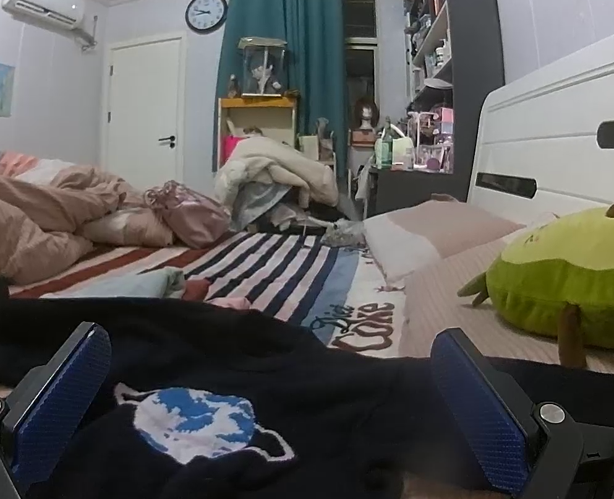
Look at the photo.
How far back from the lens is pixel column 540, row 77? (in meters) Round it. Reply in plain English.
Pixel column 540, row 77 has a depth from the camera of 0.88 meters.

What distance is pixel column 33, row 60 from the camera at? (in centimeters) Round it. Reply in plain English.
Relative to the camera, pixel column 33, row 60 sits at a depth of 225 centimeters.

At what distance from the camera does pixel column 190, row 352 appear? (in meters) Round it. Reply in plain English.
Pixel column 190, row 352 has a depth from the camera of 0.52 meters.

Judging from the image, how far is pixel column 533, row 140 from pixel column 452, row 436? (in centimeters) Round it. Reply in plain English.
The real-world distance between pixel column 533, row 140 and pixel column 452, row 436 is approximately 96 centimeters.

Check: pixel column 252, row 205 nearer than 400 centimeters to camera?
yep

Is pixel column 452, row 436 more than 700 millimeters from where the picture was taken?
nope

